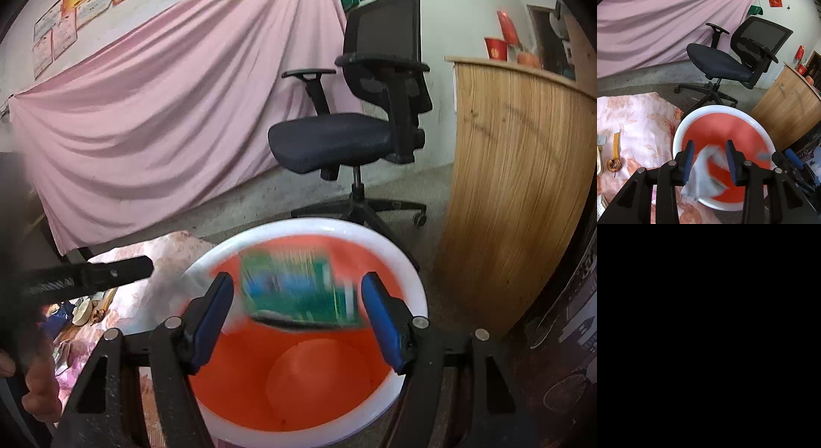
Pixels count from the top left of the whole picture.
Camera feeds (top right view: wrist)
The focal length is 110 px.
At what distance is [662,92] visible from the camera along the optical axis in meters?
0.936

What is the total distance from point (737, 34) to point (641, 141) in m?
0.983

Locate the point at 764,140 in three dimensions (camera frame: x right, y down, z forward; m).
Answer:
(0.168, 0.084, 0.282)

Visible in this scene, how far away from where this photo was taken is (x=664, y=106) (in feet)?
0.866

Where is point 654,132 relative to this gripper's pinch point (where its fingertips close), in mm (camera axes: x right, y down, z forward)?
(-99, -3, 46)

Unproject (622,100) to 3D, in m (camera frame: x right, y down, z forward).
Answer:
(-0.209, -0.031, 0.191)

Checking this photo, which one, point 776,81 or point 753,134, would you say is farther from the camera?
point 776,81

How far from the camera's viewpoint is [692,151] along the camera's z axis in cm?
9.8

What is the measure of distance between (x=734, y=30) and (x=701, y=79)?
0.680 m

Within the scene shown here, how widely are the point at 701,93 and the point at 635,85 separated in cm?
70.2

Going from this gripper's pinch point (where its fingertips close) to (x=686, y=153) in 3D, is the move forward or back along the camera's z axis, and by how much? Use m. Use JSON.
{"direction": "back", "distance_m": 0.040}

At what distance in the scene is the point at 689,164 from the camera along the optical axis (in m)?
0.083

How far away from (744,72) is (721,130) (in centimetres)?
42.7

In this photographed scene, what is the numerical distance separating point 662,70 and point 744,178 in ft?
3.515

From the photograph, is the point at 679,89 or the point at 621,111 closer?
the point at 621,111

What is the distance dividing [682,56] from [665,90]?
0.369 m

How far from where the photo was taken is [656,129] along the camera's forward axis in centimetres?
18.2

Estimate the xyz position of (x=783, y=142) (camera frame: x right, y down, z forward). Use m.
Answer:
(0.505, 0.199, 0.568)

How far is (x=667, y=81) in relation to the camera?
102.8cm

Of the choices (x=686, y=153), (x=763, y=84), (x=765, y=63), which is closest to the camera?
(x=686, y=153)

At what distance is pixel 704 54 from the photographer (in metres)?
0.560

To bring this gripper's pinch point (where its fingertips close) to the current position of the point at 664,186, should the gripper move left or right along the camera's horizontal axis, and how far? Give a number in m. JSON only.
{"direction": "left", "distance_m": 0.027}

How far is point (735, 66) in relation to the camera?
588 millimetres

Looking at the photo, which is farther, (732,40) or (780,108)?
(732,40)

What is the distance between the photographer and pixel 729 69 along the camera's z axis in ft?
1.631

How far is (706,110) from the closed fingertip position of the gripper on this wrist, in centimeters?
15.7

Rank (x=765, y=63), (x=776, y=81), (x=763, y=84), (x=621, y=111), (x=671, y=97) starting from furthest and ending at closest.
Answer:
(x=763, y=84) → (x=671, y=97) → (x=776, y=81) → (x=765, y=63) → (x=621, y=111)
